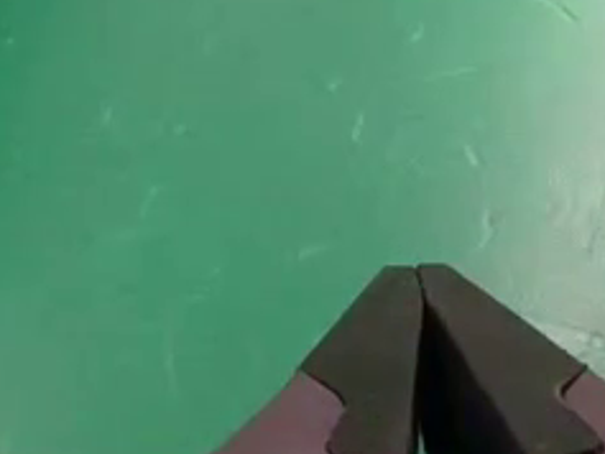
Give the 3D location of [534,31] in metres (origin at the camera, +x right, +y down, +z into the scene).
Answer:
(0.040, -0.034, 0.139)

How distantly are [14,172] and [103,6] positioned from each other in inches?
1.48

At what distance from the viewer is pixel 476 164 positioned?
133mm

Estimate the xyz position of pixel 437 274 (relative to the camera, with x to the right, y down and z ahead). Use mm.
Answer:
(16, 6, 100)

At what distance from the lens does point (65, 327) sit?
0.140m

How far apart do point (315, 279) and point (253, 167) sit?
2.3cm

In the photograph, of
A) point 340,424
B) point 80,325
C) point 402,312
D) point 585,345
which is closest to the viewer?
point 340,424

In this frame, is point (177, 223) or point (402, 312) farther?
point (177, 223)

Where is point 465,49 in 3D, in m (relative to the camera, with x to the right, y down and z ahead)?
(0.029, -0.031, 0.141)

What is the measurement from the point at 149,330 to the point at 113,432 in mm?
16

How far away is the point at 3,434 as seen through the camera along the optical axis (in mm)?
136

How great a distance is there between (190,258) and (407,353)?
0.222 ft

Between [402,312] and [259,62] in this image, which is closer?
[402,312]

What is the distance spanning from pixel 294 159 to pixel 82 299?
4.2 centimetres

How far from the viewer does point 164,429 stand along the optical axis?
130 mm

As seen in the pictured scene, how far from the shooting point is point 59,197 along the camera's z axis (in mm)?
149

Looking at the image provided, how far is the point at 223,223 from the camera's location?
14.0 centimetres

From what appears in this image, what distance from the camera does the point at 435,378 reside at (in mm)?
87

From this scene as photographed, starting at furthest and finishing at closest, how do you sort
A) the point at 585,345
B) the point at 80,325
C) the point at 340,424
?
the point at 80,325 > the point at 585,345 > the point at 340,424

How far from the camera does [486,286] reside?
126 millimetres

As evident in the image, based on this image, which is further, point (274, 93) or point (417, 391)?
point (274, 93)

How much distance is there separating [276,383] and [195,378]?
0.52 inches

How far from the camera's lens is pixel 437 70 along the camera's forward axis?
0.141 metres
